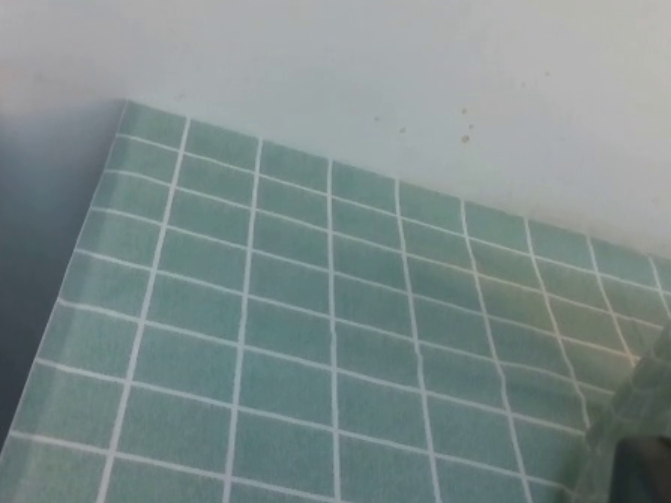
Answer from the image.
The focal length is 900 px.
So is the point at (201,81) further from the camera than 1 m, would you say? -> no
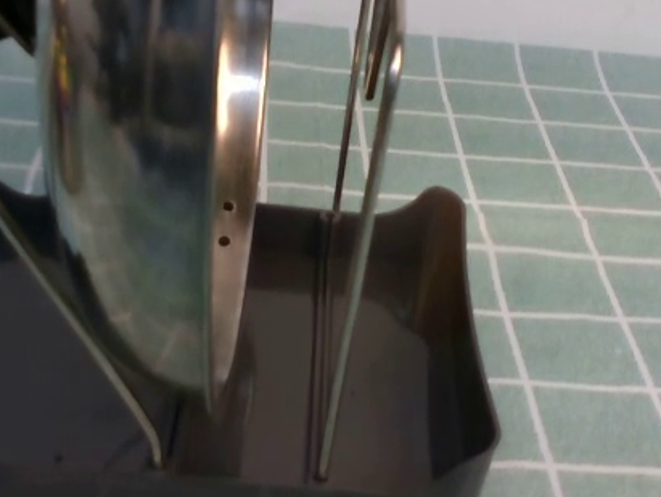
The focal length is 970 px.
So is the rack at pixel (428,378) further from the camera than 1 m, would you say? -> no
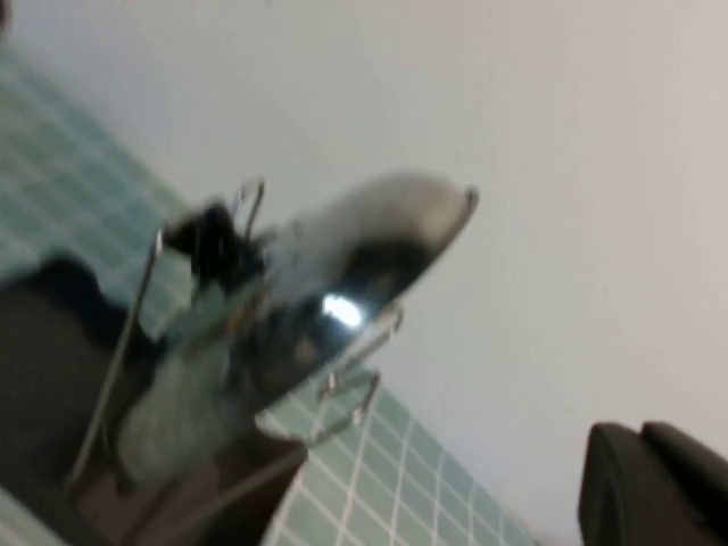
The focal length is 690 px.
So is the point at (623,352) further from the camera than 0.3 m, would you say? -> yes
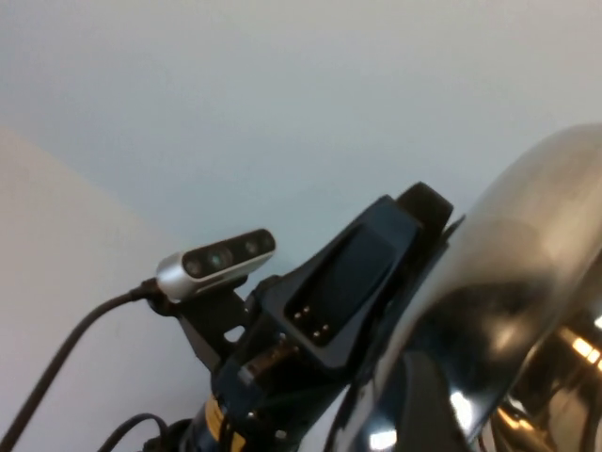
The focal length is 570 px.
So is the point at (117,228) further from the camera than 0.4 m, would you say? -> yes
